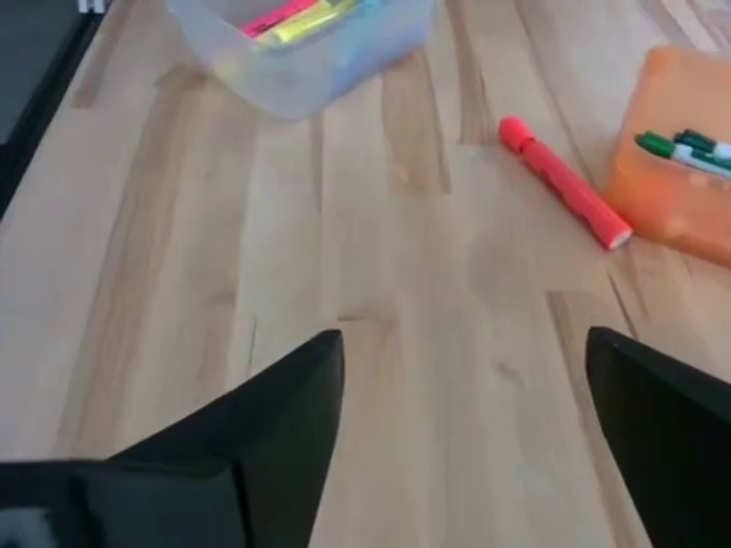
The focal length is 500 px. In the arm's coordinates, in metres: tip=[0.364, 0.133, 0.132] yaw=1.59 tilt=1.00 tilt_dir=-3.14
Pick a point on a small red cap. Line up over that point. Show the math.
Small red cap: at (517, 136)
Where the gripper would land: (445, 500)
Gap right in the picture ≈ 0.055 m
Gap up in the picture ≈ 0.240 m
Picture right, in the arm's axes = (cos(yaw), sin(yaw)) = (cos(1.59), sin(1.59)) = (-0.019, 1.000)
Picture up, in the arm's axes = (-sin(yaw), cos(yaw)) = (-1.000, -0.019)
Move = gap right · picture right + gap up · picture up = 0.055 · (-0.019, 1.000) + 0.240 · (-1.000, -0.019) = (-0.241, 0.050) m
Goal = tip + move = (0.364, 0.133) + (-0.241, 0.050) = (0.123, 0.183) m
Length of the move = √((-0.241)² + 0.050²) = 0.246 m
Lined up to begin with (within 0.02 m)? 0.246 ≥ 0.02, so no
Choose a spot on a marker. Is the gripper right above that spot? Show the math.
Marker: at (611, 229)
Where the gripper would land: (445, 500)
Gap right in the picture ≈ 0.106 m
Gap up in the picture ≈ 0.156 m
Picture right, in the arm's axes = (cos(yaw), sin(yaw)) = (cos(1.59), sin(1.59)) = (-0.019, 1.000)
Picture up, in the arm's axes = (-sin(yaw), cos(yaw)) = (-1.000, -0.019)
Move = gap right · picture right + gap up · picture up = 0.106 · (-0.019, 1.000) + 0.156 · (-1.000, -0.019) = (-0.158, 0.103) m
Goal = tip + move = (0.364, 0.133) + (-0.158, 0.103) = (0.206, 0.236) m
Length of the move = √((-0.158)² + 0.103²) = 0.189 m
Lined up (within 0.02 m)? 0.189 ≥ 0.02, so no
